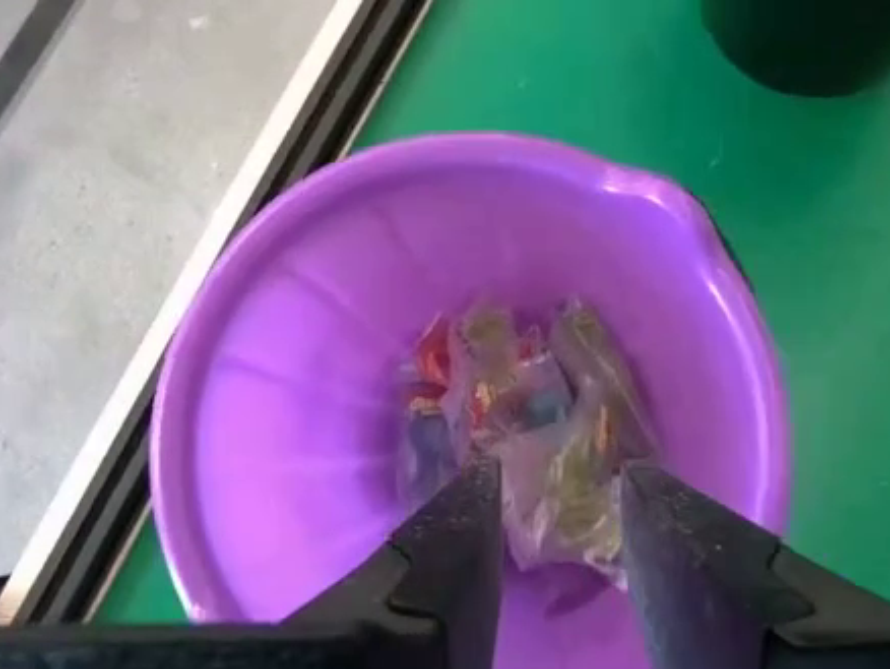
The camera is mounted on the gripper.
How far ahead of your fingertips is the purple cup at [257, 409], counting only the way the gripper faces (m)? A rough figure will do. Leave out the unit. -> 0.09
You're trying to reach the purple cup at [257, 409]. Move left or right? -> left
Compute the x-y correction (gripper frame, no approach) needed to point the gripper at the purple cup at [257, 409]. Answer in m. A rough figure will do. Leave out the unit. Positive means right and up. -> (-0.09, -0.03)
